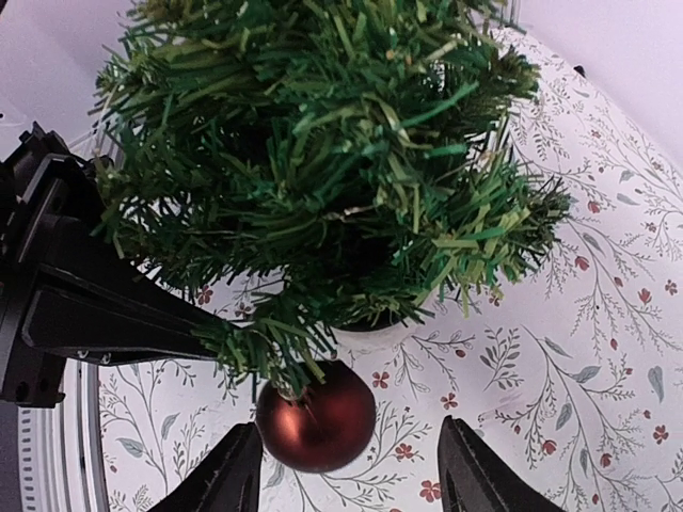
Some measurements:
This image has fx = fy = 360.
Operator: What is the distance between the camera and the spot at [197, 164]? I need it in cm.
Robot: 10.3 cm
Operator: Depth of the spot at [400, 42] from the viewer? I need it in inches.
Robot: 3.0 in
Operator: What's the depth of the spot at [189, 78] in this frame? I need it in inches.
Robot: 3.6 in
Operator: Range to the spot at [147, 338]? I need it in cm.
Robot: 10.9 cm
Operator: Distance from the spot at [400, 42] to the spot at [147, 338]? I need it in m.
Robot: 0.117 m
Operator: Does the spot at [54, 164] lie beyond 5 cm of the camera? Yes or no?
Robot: Yes
